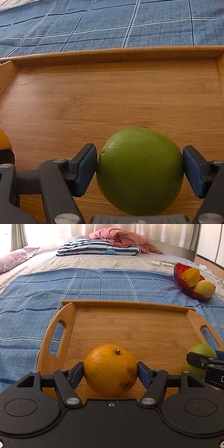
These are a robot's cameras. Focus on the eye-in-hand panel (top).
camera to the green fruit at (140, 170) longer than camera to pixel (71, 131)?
no

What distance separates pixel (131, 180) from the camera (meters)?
0.118 meters

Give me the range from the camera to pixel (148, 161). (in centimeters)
11.8 centimeters

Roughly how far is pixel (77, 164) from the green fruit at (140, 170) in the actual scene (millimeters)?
31 millimeters

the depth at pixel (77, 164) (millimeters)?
107 millimeters

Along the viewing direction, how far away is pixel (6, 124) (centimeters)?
28.9 centimeters

